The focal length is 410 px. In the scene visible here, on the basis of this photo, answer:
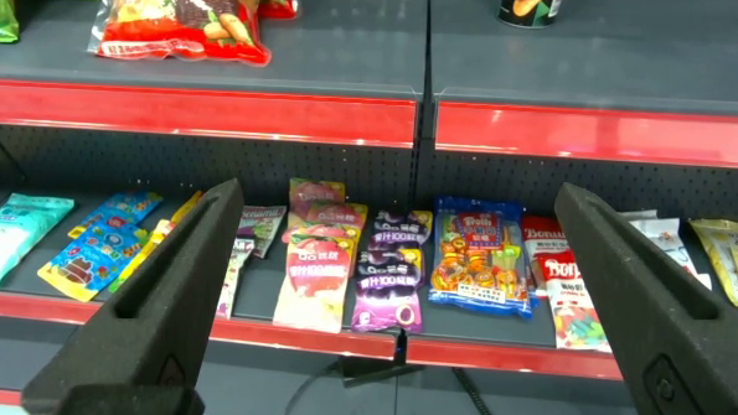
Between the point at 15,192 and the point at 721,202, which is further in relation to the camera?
the point at 15,192

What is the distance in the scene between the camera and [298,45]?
426 mm

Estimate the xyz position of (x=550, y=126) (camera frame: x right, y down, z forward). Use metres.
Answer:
(0.148, -0.065, 0.335)

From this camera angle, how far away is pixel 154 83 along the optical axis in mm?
370

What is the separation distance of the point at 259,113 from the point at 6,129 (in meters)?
0.763

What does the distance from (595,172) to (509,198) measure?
0.156 metres

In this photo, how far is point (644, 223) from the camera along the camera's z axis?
0.706m

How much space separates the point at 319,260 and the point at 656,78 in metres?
0.502

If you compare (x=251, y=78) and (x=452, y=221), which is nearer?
(x=251, y=78)

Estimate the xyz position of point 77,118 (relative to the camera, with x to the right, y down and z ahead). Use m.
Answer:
(-0.271, -0.083, 0.387)

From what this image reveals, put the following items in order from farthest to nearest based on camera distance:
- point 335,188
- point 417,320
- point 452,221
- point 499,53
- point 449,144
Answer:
point 335,188 → point 452,221 → point 417,320 → point 499,53 → point 449,144

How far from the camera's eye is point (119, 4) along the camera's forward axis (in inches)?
16.15

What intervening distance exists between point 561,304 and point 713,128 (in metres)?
0.380

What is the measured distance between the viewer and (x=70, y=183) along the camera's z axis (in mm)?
875

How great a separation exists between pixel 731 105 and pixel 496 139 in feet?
0.596

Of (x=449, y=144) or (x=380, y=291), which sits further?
(x=380, y=291)

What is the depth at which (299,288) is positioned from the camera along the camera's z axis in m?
0.658

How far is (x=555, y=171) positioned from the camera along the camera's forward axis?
746 millimetres

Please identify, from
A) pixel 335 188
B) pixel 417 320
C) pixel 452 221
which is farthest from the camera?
pixel 335 188

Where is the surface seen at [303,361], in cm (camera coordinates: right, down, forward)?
(-14.8, 35.2, 93.4)

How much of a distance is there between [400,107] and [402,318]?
38.1 cm

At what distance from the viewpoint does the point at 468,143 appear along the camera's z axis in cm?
34.5

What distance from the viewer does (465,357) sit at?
0.617 meters
